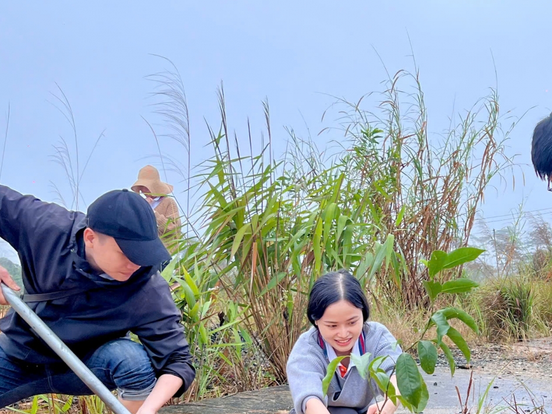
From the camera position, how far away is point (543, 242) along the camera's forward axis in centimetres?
813

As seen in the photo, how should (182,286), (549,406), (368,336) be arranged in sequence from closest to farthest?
(368,336) < (549,406) < (182,286)

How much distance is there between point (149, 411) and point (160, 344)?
1.22ft

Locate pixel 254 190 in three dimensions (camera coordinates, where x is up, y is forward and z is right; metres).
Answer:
(0.08, 3.92, -0.10)

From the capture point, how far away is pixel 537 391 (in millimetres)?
3524

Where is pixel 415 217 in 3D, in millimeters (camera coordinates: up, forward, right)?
(-76, 5540, 1046)

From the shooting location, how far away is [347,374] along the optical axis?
8.05 ft

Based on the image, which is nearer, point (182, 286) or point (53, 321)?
point (53, 321)

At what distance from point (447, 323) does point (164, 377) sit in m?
1.37

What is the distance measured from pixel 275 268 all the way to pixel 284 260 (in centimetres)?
6

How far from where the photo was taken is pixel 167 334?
8.86ft

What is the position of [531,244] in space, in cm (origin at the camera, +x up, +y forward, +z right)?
(-40, 781, 275)

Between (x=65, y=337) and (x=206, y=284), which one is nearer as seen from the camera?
(x=65, y=337)

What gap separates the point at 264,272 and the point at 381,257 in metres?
1.09

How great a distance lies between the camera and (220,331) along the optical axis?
4111mm

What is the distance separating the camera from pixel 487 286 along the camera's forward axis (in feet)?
22.8

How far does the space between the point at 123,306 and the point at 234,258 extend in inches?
52.0

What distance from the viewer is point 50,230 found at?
108 inches

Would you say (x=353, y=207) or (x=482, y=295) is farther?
(x=482, y=295)

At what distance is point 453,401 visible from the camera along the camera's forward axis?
10.8 feet

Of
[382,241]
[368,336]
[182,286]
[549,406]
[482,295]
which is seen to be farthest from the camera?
[482,295]

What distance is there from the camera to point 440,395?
353 cm

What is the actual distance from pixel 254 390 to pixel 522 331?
326 centimetres
